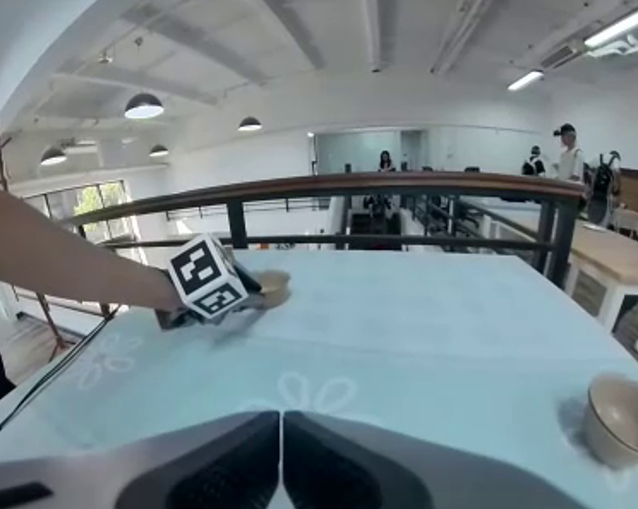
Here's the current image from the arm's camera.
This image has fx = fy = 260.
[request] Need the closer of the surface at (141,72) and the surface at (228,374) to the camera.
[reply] the surface at (228,374)
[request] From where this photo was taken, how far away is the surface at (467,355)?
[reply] 0.347 metres
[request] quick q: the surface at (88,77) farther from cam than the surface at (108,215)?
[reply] yes
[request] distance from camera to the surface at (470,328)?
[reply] 0.413 metres
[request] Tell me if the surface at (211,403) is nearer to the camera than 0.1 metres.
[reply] no
